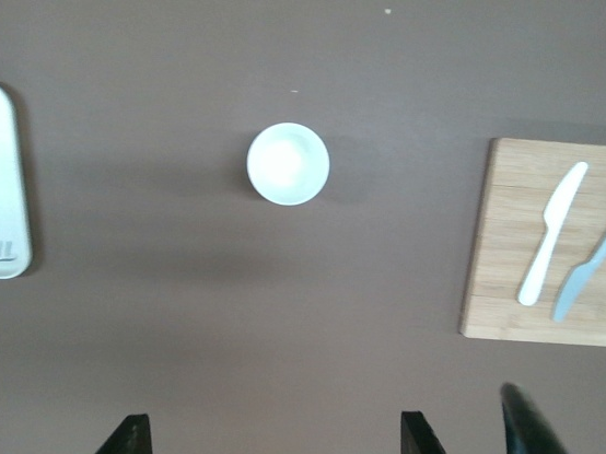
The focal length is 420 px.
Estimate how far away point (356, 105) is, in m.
0.47
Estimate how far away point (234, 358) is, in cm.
53.3
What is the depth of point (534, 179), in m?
0.47
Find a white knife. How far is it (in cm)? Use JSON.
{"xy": [559, 202], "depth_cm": 48.0}
